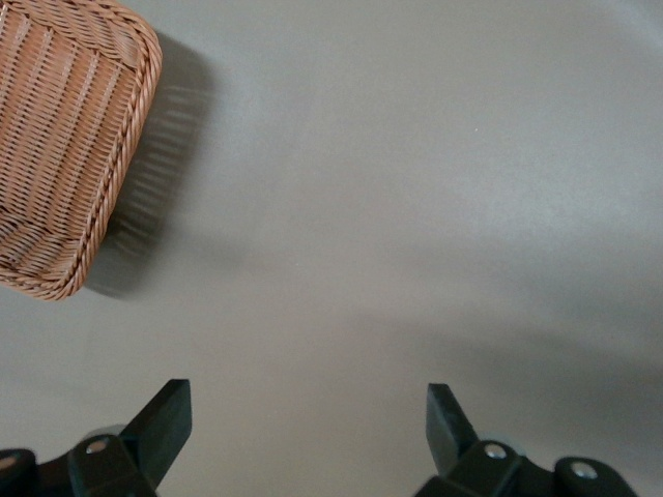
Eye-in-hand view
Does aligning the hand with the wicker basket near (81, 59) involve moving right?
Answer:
no
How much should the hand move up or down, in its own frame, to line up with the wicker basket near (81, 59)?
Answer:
up: 8.5 inches
